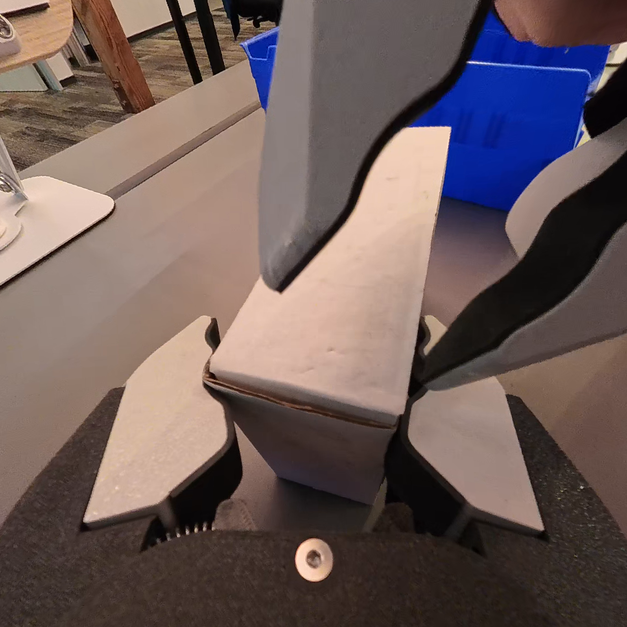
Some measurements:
If you stretched a string from the point at x=183, y=542 straight to the point at x=293, y=152, how long would it be (cm)?
6.3 centimetres

Which would the camera see as farther away: the point at x=192, y=505 or the point at x=138, y=32?
the point at x=138, y=32

So how far away from us is the point at x=183, y=542 in this picture (cm)?
4.9 centimetres

Roughly how far is the point at x=497, y=501 from the point at x=192, y=505 in the actual scene (cm)?
6.1 centimetres

closest to cam between the point at x=293, y=152 and the point at x=604, y=132?
the point at x=293, y=152

